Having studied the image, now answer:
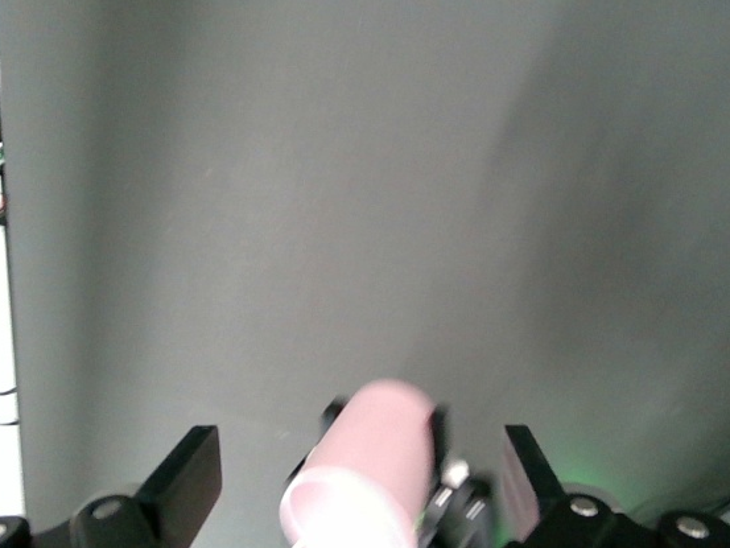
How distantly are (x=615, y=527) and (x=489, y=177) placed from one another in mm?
524

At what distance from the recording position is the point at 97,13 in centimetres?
53.6

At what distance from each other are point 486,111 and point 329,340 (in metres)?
0.366

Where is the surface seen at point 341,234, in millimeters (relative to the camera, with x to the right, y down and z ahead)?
(-29, -49, 638)

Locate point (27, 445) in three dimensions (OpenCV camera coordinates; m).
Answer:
(-0.566, 0.288, 0.875)

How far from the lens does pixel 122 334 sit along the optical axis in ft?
2.436

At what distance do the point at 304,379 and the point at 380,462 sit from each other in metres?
0.517

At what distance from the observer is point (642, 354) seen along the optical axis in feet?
2.261

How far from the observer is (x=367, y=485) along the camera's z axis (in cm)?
23.9

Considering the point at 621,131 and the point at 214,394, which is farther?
the point at 214,394

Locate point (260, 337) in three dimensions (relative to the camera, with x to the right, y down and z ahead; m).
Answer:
(-0.146, 0.089, 0.725)

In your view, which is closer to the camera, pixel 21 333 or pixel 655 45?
pixel 655 45

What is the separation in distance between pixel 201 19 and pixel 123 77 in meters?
0.113

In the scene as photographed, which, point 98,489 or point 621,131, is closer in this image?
point 621,131

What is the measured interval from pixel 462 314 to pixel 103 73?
0.514 metres

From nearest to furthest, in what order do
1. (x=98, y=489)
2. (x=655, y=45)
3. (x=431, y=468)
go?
(x=431, y=468) → (x=655, y=45) → (x=98, y=489)

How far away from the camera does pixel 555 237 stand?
0.616 meters

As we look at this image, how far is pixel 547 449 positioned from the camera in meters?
0.790

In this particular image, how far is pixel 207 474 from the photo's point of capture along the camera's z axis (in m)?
0.147

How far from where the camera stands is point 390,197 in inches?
24.00

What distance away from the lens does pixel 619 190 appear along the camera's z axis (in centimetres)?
58.2

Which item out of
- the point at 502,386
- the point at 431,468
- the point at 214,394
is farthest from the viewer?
the point at 214,394

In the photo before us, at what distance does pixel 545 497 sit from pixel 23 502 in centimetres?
112.4
